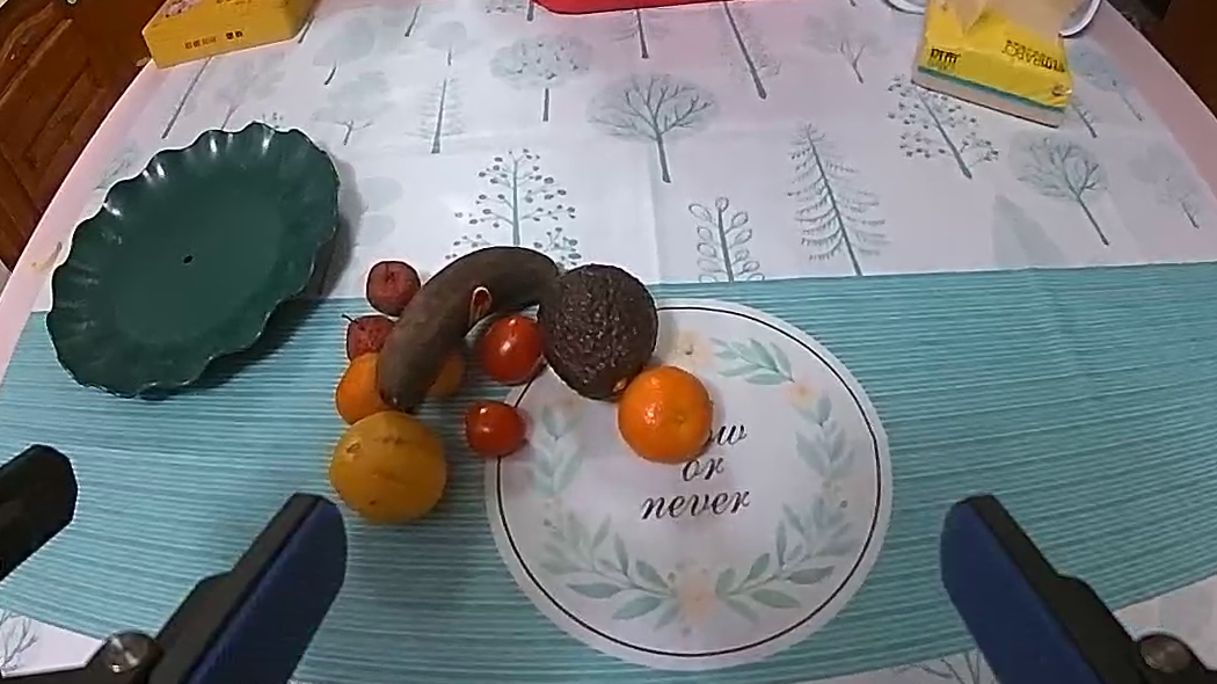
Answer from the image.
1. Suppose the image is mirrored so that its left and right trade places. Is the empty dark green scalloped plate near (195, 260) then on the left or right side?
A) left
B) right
B
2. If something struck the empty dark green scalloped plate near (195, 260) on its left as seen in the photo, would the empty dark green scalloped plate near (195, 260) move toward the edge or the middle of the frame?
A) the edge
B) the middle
B
